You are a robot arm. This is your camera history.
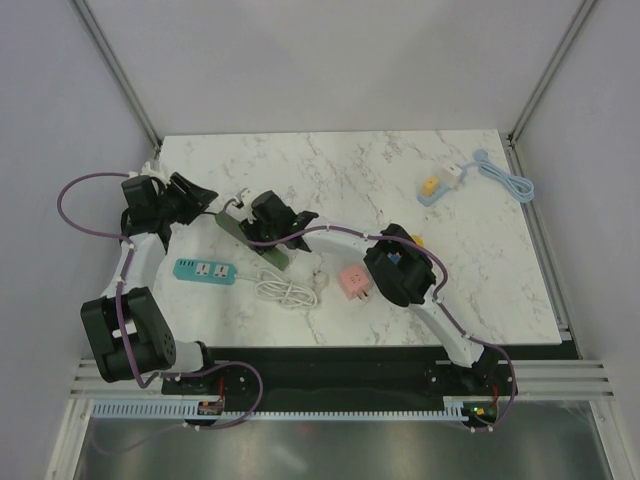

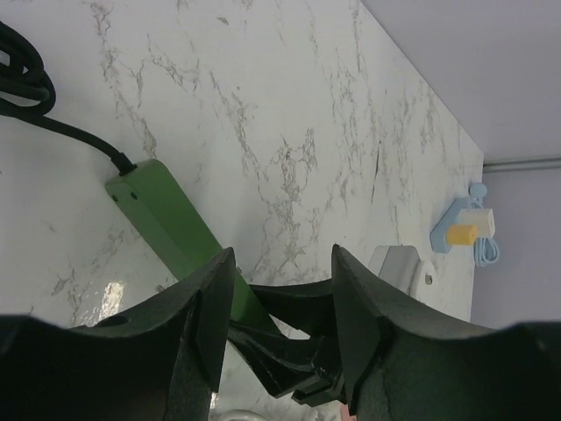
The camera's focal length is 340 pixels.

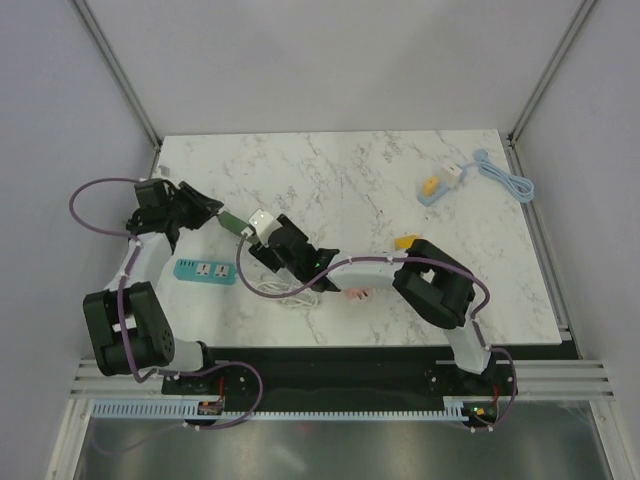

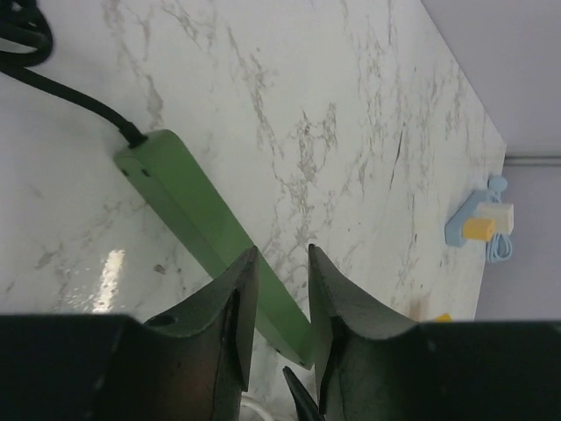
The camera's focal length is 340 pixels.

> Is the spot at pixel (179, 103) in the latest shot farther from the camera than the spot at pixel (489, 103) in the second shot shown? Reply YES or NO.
NO
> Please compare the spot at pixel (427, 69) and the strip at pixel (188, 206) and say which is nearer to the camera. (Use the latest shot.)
the strip at pixel (188, 206)
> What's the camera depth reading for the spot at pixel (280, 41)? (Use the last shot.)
roughly 0.311m
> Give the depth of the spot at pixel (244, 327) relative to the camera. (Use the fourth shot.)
roughly 0.101m
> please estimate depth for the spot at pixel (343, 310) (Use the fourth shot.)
roughly 0.080m
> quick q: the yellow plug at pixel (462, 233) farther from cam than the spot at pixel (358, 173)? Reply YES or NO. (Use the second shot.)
YES
